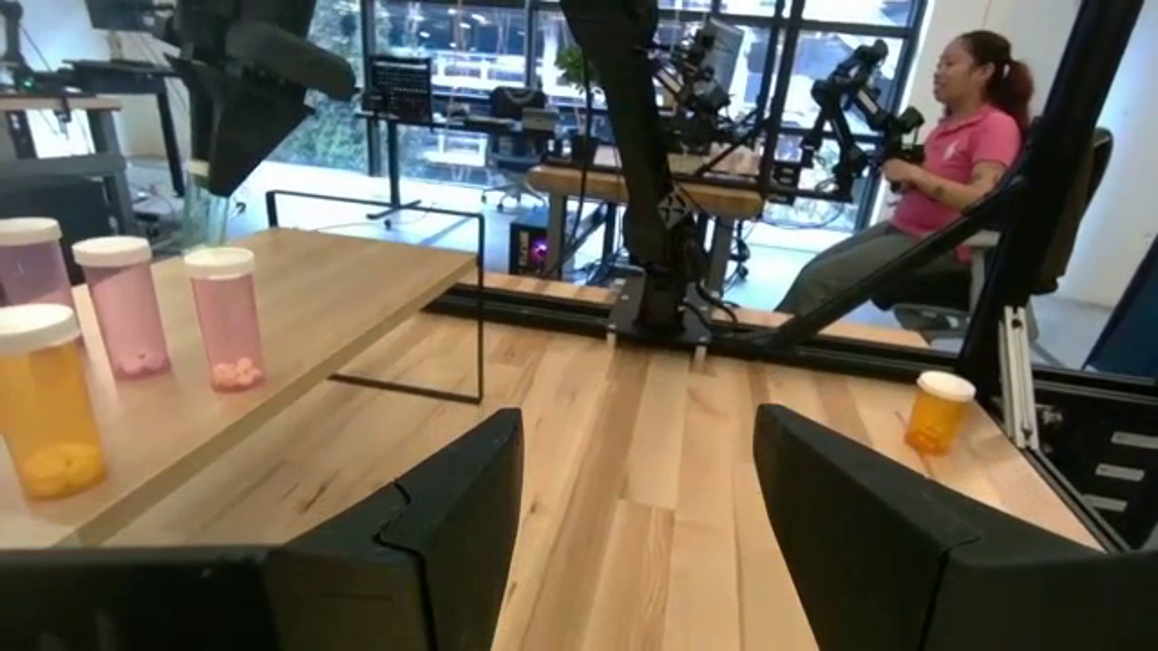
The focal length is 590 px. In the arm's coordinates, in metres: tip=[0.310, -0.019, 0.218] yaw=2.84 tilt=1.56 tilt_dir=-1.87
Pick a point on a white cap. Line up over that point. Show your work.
White cap: at (38, 326)
Spot straight below the gripper: below the image
Gap right in the image ≈ -0.180 m
Gap up in the image ≈ 0.073 m
Image right, in the arm's axes = (cos(yaw), sin(yaw)) = (cos(2.84), sin(2.84)) = (-0.955, 0.297)
Image up, in the arm's axes = (-sin(yaw), cos(yaw)) = (-0.297, -0.955)
Move = gap right × image right + gap up × image up = -0.180 × (-0.955, 0.297) + 0.073 × (-0.297, -0.955) = (0.150, -0.123) m
Goal = tip + move = (0.310, -0.019) + (0.150, -0.123) = (0.460, -0.142) m
Distance to move = √(0.150² + (-0.123)²) = 0.194 m
Already lined up (within 0.02 m)? 0.194 ≥ 0.02, so no
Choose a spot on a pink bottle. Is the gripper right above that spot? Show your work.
Pink bottle: at (114, 259)
Spot straight below the gripper: below the image
Gap right in the image ≈ -0.215 m
Gap up in the image ≈ 0.150 m
Image right, in the arm's axes = (cos(yaw), sin(yaw)) = (cos(2.84), sin(2.84)) = (-0.955, 0.297)
Image up, in the arm's axes = (-sin(yaw), cos(yaw)) = (-0.297, -0.955)
Move = gap right × image right + gap up × image up = -0.215 × (-0.955, 0.297) + 0.150 × (-0.297, -0.955) = (0.161, -0.207) m
Goal = tip + move = (0.310, -0.019) + (0.161, -0.207) = (0.471, -0.226) m
Distance to move = √(0.161² + (-0.207)²) = 0.262 m
Lined up (within 0.02 m)? 0.262 ≥ 0.02, so no
